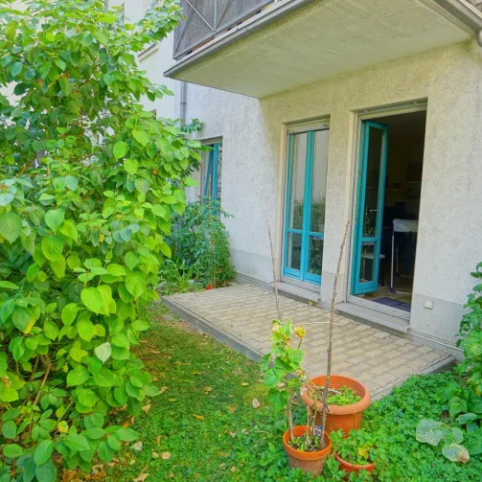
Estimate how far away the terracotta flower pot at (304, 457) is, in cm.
229.1
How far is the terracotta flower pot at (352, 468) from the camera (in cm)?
233.0
